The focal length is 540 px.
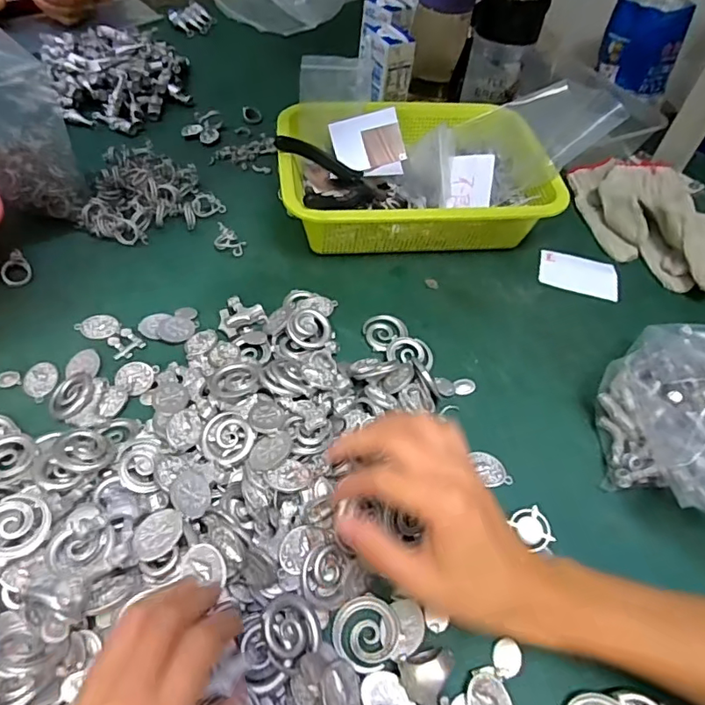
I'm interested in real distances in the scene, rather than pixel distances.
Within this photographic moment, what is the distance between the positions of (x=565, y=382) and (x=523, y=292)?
0.10 meters

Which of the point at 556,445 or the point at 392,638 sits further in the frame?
the point at 556,445

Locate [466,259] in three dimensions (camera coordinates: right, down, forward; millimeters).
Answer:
(113, -94, 538)

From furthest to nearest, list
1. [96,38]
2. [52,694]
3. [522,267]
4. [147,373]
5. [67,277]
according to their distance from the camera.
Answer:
[96,38]
[522,267]
[67,277]
[147,373]
[52,694]

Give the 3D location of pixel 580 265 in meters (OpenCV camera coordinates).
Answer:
(0.232, -0.090, 0.553)

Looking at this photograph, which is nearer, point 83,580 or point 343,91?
point 83,580

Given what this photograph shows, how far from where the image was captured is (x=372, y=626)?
0.33m

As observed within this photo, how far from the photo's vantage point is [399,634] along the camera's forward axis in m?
0.33

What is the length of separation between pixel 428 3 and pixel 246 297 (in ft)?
1.45

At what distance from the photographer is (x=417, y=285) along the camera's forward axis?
0.51m

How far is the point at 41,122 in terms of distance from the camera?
515mm

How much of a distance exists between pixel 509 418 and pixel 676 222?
0.29 metres

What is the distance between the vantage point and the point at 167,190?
539 mm

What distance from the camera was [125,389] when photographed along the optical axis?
0.41 metres

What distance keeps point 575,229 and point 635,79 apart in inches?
69.13

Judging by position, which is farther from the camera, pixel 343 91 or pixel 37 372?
pixel 343 91

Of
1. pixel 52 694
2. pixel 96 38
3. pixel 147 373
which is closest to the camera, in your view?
pixel 52 694

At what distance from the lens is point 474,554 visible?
27.5 centimetres

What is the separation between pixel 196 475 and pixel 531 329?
12.46 inches

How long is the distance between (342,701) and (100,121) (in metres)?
0.65

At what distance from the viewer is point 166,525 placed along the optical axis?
0.33 m

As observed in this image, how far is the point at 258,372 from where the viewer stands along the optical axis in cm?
39.9

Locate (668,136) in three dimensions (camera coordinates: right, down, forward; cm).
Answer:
(38.1, -26.2, 64.9)
